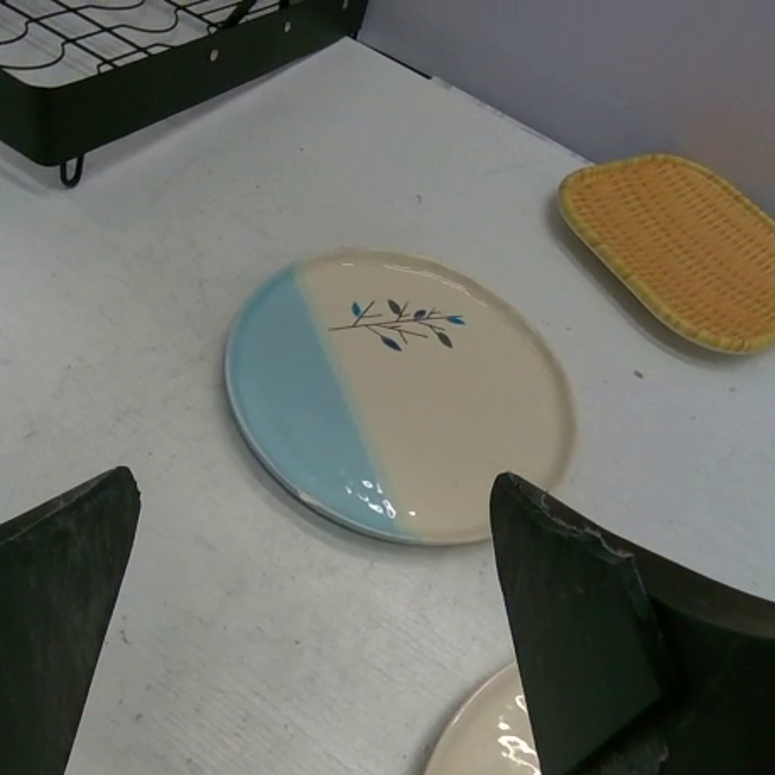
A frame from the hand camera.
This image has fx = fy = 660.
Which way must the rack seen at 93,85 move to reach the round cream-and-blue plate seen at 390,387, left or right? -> right
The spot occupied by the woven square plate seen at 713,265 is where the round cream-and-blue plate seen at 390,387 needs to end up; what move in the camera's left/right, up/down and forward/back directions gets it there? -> 11 inches to the right; 4 inches up; 6 inches forward
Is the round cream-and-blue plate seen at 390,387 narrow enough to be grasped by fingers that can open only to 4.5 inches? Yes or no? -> no
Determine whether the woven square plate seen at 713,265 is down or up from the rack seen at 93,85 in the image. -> down
